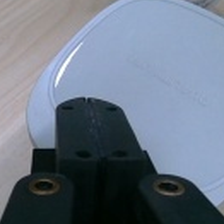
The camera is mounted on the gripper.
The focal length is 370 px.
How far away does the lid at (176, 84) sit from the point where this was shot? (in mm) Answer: 126 mm
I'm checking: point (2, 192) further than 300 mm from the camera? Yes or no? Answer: No
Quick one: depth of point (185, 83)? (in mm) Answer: 126 mm
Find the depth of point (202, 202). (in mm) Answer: 73 mm
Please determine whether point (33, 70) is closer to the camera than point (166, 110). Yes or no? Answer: No
